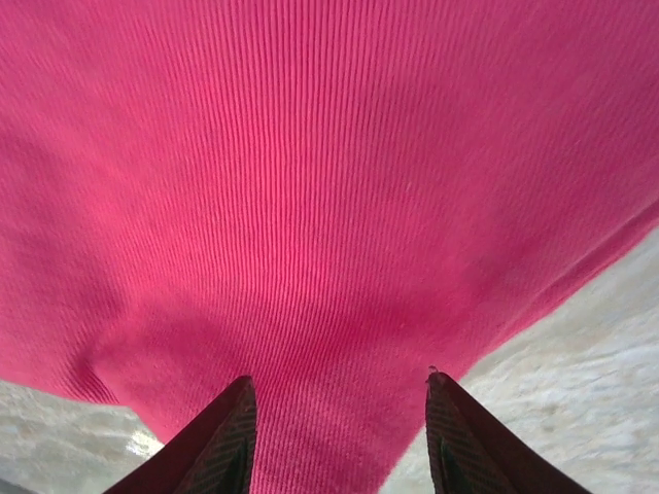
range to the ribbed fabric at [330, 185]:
0.101 m.
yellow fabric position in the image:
Not in frame.
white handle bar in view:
False.
